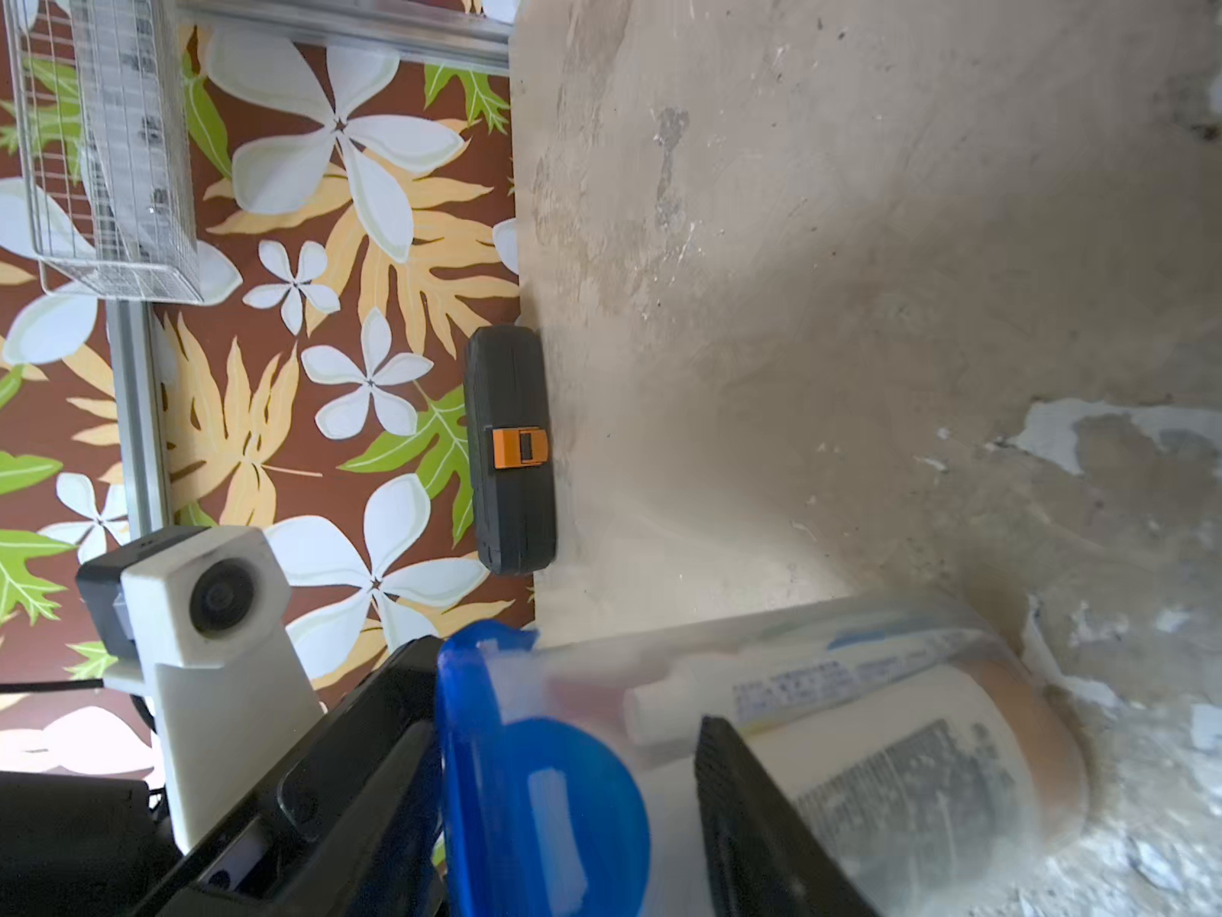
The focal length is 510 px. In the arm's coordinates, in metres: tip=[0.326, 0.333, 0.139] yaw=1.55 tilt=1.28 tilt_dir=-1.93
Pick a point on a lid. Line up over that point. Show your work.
Lid: pixel (548, 851)
Going straight down, the gripper lands at: (800, 699)
Gap right in the image: about 0.016 m, ignoring height (the point only appears left of the landing spot because of the viewpoint)
Gap up in the image: about -0.004 m
Image right, in the arm's axes = (cos(yaw), sin(yaw)) = (cos(1.55), sin(1.55)) = (0.021, 1.000)
Image up, in the arm's axes = (-sin(yaw), cos(yaw)) = (-1.000, 0.021)
Move = gap right * image right + gap up * image up = 0.016 * (0.021, 1.000) + (-0.004) * (-1.000, 0.021) = (0.004, 0.016) m
Target = tip + move = (0.326, 0.333) + (0.004, 0.016) = (0.330, 0.349) m
Length of the move = sqrt(0.004^2 + 0.016^2) = 0.016 m
Lined up before the move (within 0.02 m)? 0.016 < 0.02, so yes
